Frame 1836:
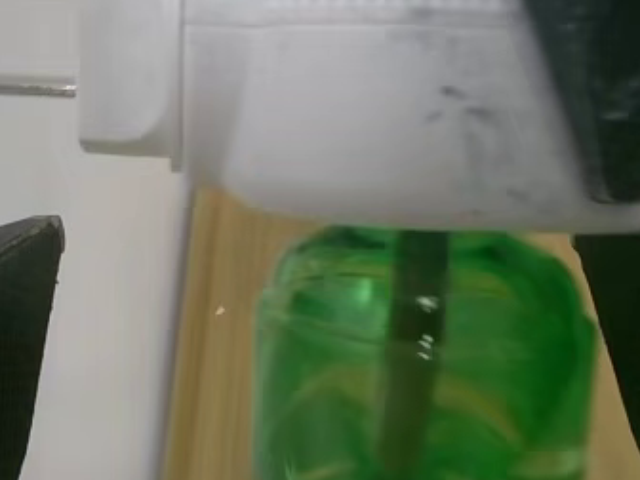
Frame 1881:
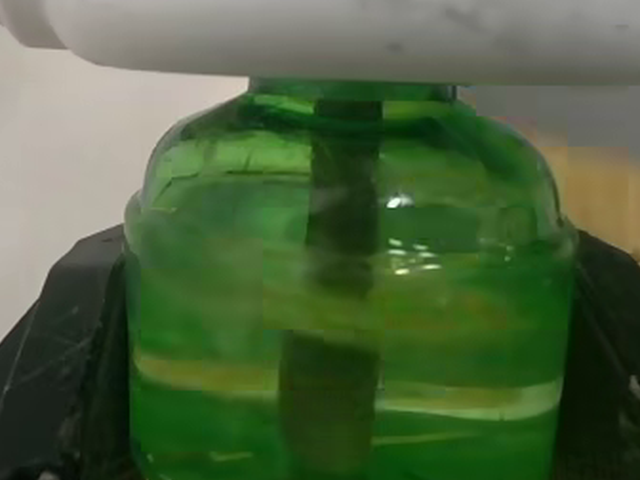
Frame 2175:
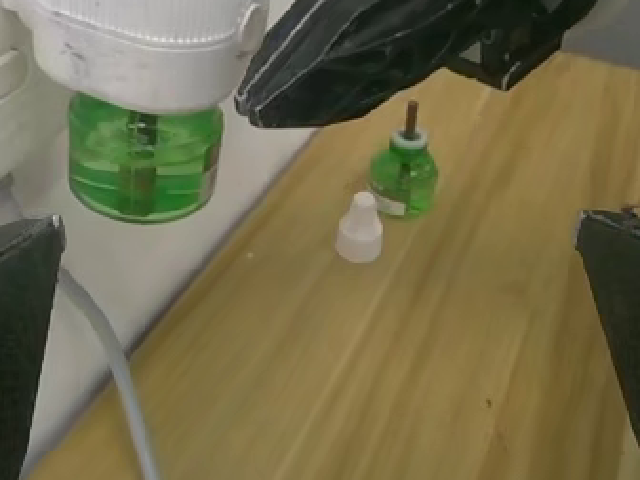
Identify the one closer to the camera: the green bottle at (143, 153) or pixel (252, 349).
the green bottle at (143, 153)
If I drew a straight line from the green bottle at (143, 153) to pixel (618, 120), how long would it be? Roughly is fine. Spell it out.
fifty-three centimetres
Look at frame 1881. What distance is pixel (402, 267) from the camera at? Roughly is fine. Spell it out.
six centimetres
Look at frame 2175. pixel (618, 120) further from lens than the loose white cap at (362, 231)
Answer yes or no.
yes
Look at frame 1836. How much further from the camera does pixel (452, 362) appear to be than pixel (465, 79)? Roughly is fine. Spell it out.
four centimetres
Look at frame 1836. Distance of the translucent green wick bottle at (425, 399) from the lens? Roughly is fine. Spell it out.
ten centimetres
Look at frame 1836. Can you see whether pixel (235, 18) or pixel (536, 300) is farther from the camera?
pixel (536, 300)
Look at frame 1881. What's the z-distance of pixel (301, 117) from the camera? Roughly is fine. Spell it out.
six centimetres
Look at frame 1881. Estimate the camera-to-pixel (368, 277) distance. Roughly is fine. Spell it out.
six centimetres
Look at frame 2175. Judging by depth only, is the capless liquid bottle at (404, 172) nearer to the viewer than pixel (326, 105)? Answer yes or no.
no
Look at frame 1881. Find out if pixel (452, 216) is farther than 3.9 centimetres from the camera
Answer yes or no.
yes
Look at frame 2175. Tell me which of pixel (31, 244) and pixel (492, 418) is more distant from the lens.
pixel (492, 418)
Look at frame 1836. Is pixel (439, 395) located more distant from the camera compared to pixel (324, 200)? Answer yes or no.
yes
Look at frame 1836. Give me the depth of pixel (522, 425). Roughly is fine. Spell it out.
eleven centimetres
